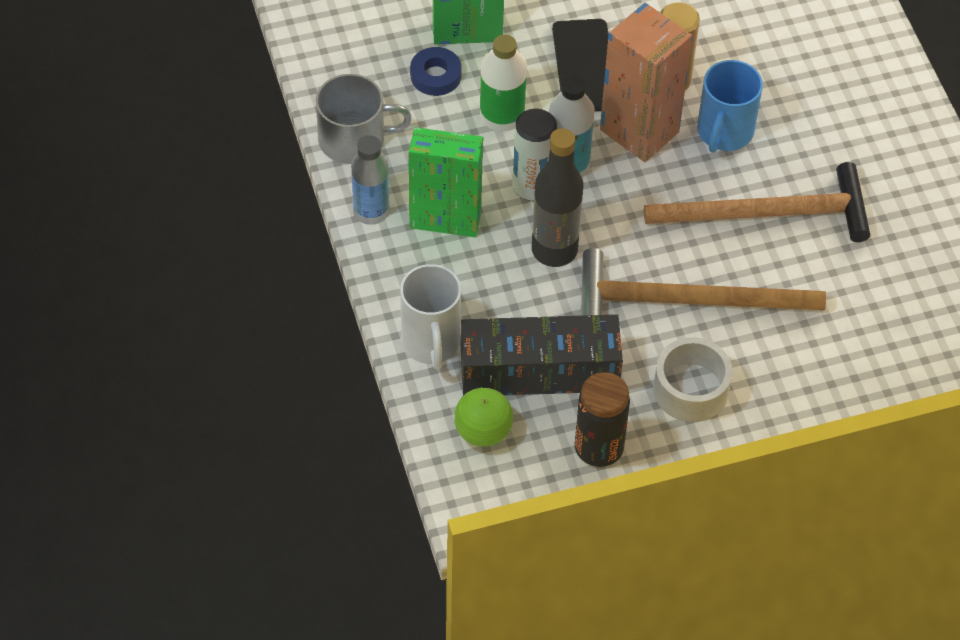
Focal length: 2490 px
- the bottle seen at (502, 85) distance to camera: 10.6 ft.
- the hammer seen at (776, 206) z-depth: 10.5 ft.
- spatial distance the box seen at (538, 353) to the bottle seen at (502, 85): 1.3 ft.
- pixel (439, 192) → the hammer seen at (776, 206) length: 1.4 ft.
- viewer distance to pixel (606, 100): 10.6 ft.
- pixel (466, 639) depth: 9.7 ft.
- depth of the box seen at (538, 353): 9.9 ft.
